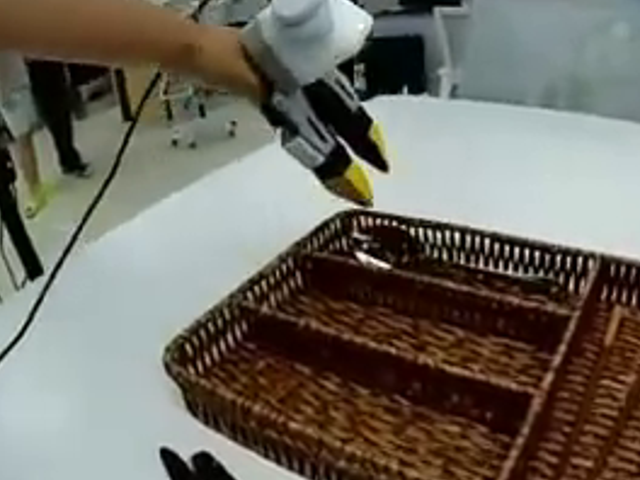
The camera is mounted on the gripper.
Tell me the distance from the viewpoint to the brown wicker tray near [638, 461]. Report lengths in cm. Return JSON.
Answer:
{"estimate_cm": 24.6}
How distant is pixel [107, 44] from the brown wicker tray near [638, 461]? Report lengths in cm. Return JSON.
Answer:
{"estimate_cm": 44.8}
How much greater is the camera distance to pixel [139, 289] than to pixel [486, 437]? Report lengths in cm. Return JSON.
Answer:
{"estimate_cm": 27.0}
